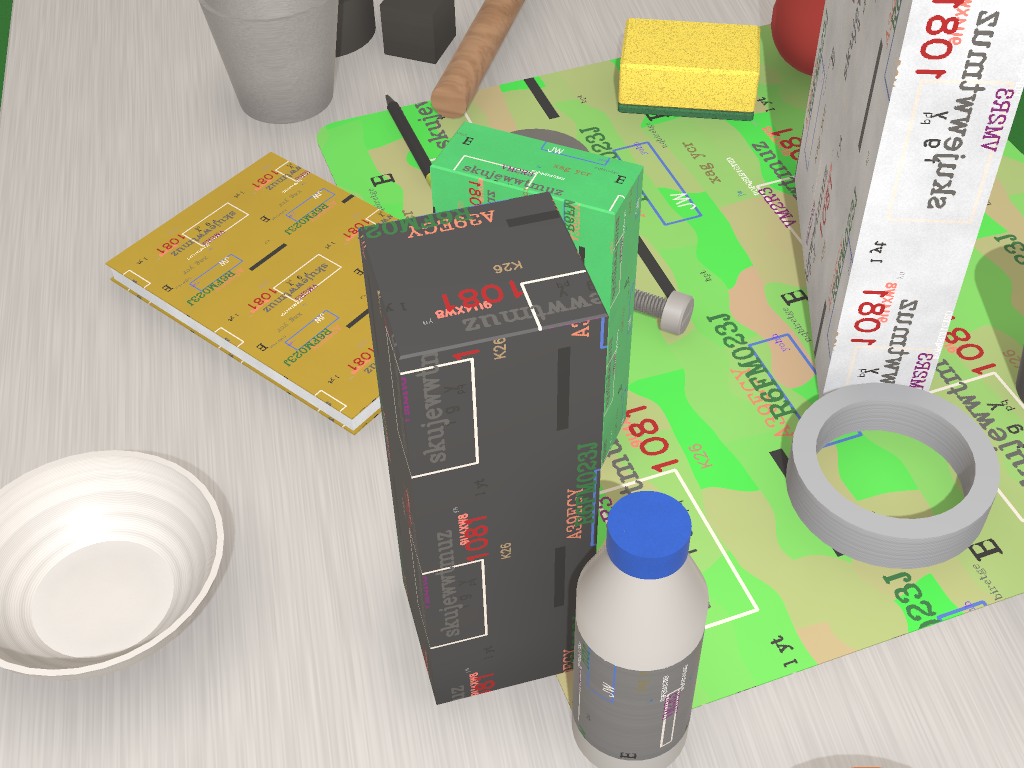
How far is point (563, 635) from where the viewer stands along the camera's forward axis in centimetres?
57.6

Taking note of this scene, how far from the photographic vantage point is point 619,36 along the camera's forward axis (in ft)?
3.122

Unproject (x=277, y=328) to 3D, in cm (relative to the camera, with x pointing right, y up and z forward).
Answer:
(-12.8, 3.0, 73.3)

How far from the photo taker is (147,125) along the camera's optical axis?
2.910ft

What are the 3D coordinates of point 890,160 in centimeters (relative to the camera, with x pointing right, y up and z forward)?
(16.6, 9.8, 58.8)

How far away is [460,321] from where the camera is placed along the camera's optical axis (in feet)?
1.443

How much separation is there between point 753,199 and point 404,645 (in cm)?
37.2

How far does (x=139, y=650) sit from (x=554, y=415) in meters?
0.223

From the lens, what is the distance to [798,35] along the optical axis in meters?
0.873

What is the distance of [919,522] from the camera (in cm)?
62.3

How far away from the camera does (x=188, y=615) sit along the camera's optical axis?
22.81 inches

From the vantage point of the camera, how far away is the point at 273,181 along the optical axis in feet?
2.696

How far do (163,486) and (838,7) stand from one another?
423 millimetres

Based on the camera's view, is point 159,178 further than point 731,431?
Yes

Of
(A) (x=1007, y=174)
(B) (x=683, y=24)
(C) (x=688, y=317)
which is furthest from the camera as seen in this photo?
(B) (x=683, y=24)

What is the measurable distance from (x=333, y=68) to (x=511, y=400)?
49.2cm
